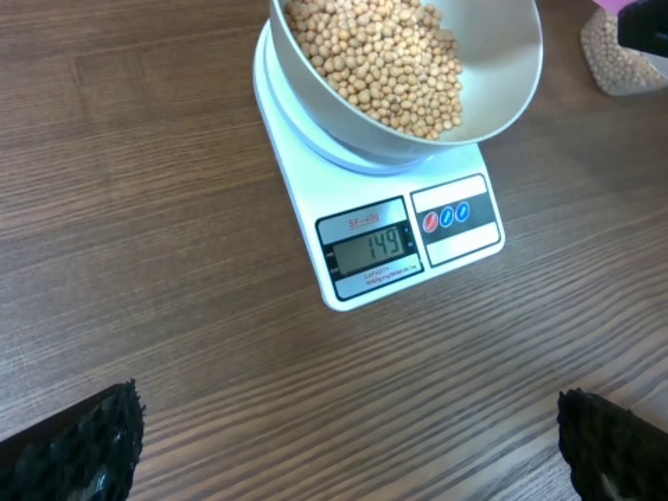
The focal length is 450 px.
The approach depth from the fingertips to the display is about 0.202m.
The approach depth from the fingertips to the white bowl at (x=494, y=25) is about 0.264m.
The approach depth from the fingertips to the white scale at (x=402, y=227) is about 0.216m.
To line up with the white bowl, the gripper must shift right.
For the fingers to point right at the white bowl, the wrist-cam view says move up.
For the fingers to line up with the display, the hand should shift 0.009m right.
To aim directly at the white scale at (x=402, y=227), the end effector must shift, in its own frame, down.
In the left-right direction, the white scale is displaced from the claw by 0.028m right.
